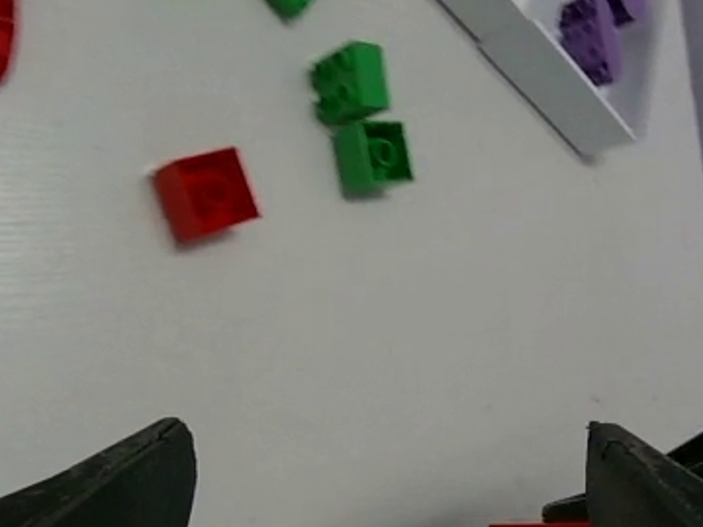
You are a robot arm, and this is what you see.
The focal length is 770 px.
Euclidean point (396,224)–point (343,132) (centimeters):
6.0
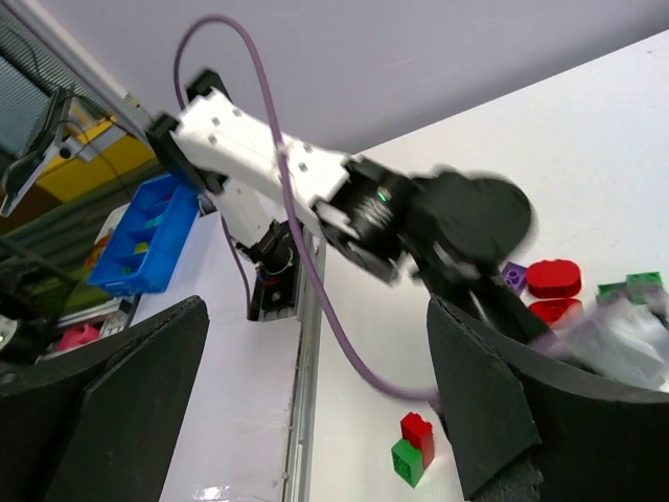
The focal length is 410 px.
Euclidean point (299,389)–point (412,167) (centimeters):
46.8
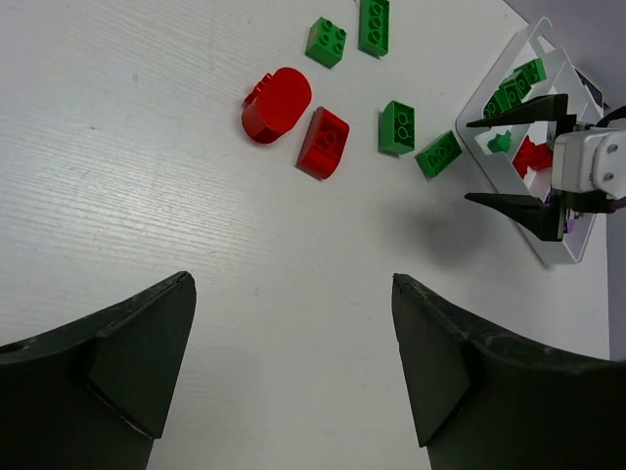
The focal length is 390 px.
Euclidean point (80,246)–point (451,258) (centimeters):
37.7
